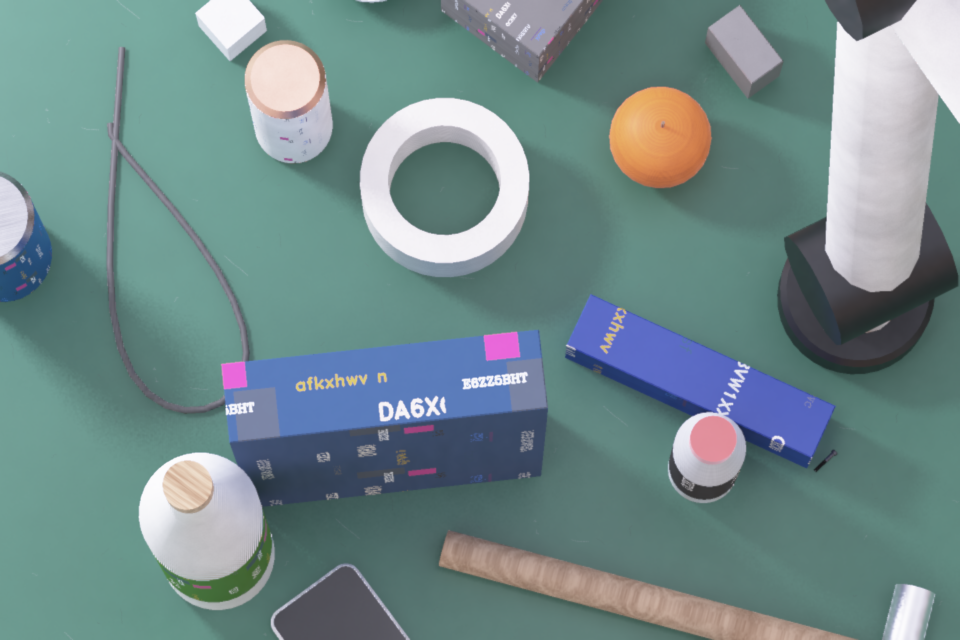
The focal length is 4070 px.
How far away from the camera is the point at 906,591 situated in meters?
2.701

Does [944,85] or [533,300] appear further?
[533,300]

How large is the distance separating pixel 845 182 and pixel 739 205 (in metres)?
0.338

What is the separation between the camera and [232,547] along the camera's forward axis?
8.300 ft

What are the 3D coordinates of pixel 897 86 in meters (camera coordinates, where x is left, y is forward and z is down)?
(-0.233, 2.270, -0.130)

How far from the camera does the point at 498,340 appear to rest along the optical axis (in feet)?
8.159

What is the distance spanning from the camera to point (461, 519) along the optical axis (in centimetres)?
273.5

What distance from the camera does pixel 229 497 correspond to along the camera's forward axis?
251.0 centimetres

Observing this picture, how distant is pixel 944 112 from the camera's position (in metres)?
2.790

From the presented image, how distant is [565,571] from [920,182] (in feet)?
1.362

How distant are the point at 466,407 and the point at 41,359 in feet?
1.315

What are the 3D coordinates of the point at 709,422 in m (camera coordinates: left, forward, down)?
(-0.148, 2.624, 0.066)

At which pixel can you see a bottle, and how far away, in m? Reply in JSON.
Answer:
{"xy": [207, 530], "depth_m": 2.501}

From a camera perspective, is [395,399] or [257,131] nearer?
[395,399]

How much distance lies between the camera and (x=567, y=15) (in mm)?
2729

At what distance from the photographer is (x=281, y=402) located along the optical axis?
2.479m

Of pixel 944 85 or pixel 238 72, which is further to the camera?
pixel 238 72

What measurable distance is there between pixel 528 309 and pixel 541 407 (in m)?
0.290
